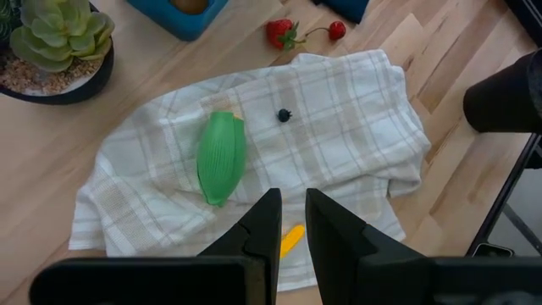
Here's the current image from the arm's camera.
How far from the camera would you say the spot at x=303, y=50 is? Answer in a sentence.
The distance between the lens and the spot at x=303, y=50 is 35.7 cm.
Please tell me the depth of the spot at x=94, y=54 as seen from the camera. Answer in a sentence.
The camera is separated from the spot at x=94, y=54 by 21.7 cm.
From this vantage point, how far off is the spot at x=395, y=58? Answer in a sentence.
The spot at x=395, y=58 appears at a camera distance of 40.8 cm.
What's the camera's distance to the spot at x=212, y=181? Answer in a sentence.
From where the picture was taken, the spot at x=212, y=181 is about 25.3 cm away.
Work out how far the spot at x=152, y=163 is from the camera's viewpoint. Answer in a sentence.
The distance between the lens and the spot at x=152, y=163 is 26.5 cm.
Kindly provide the distance between the spot at x=395, y=58 and the spot at x=240, y=202. Answer in a sentence.
As the crow flies, the spot at x=395, y=58 to the spot at x=240, y=202 is 31.5 cm.
closer to camera: the spot at x=240, y=202 or the spot at x=457, y=246? Answer in a sentence.
In this photo, of the spot at x=240, y=202 and the spot at x=457, y=246, the one closer to the camera is the spot at x=240, y=202.
